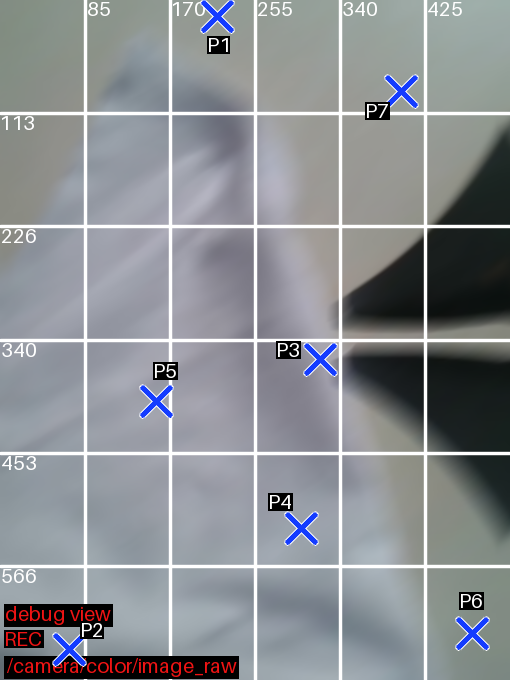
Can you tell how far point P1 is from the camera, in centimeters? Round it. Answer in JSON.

{"estimate_cm": 23}

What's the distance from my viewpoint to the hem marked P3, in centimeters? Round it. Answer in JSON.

{"estimate_cm": 23}

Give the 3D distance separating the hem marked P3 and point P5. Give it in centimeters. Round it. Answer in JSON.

{"estimate_cm": 7}

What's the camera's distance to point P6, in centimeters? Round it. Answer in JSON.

{"estimate_cm": 23}

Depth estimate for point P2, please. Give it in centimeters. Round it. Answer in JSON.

{"estimate_cm": 23}

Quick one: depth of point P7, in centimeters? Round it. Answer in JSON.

{"estimate_cm": 23}

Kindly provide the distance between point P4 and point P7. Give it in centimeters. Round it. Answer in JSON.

{"estimate_cm": 19}

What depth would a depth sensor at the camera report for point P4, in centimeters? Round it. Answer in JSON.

{"estimate_cm": 23}

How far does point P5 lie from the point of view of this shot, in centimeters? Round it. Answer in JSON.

{"estimate_cm": 23}

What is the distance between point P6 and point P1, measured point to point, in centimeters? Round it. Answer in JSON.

{"estimate_cm": 29}

